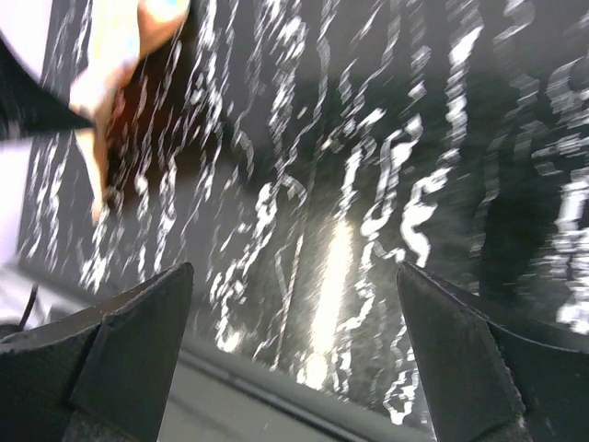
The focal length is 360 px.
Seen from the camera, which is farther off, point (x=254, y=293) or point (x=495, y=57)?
point (x=254, y=293)
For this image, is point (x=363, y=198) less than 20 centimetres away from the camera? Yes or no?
no
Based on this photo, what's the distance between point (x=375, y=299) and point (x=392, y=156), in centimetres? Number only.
14.2
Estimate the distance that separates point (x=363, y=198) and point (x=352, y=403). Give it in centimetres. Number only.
20.7
